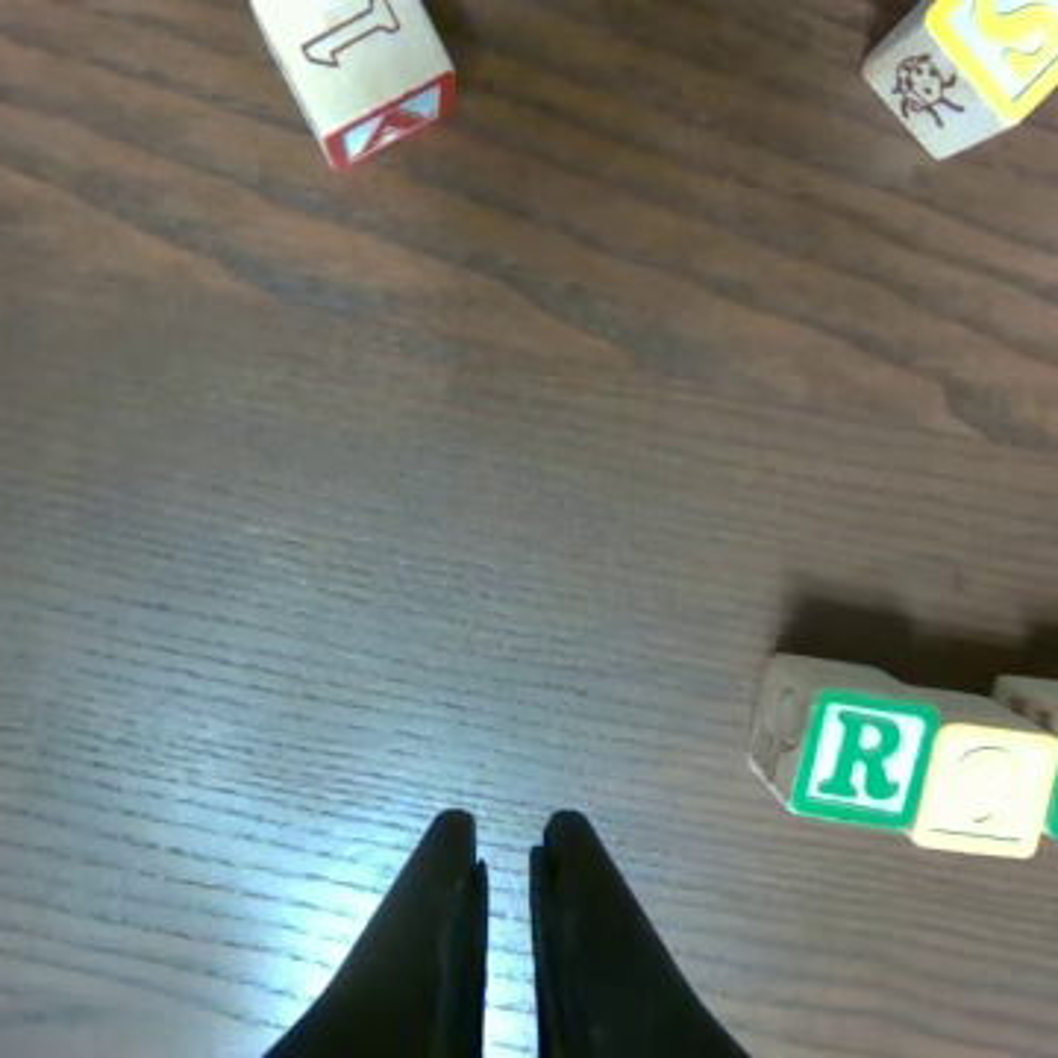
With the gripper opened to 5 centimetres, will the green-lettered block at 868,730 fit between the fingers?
yes
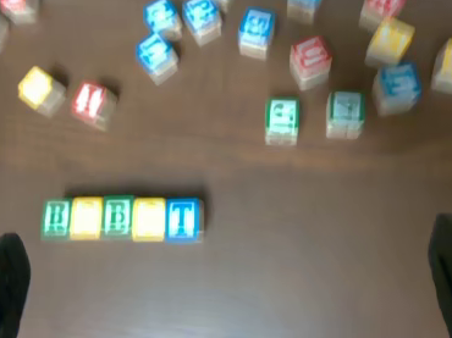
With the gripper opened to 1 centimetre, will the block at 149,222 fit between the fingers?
no
